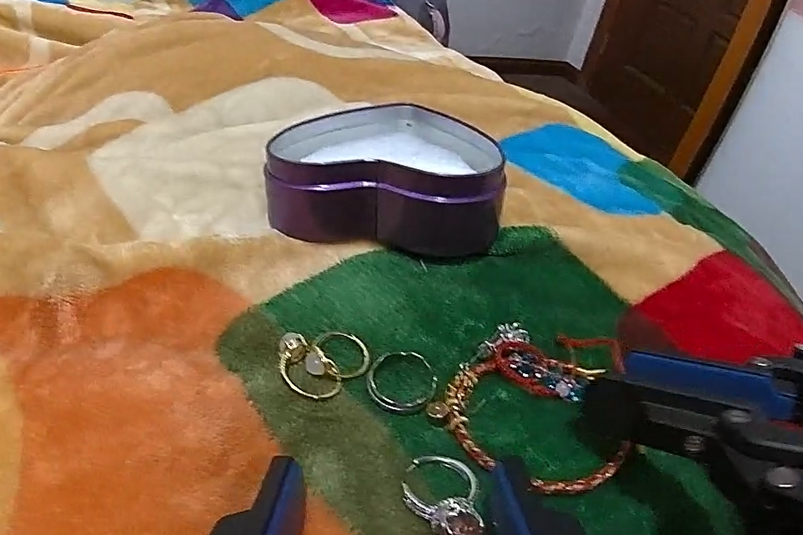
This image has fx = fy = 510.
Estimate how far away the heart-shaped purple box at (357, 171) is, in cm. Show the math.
Physical size ≈ 9.6 cm
Opposite edges: (266, 160), (504, 191)
Size in pixels = √((504 − 266)² + (191 − 160)²) = 240 px
Depth = focal length × physical size ÷ size in pixels = 510 × 9.6 ÷ 240 = 20.4 cm
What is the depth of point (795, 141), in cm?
82.3
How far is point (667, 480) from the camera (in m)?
0.148
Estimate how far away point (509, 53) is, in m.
1.871
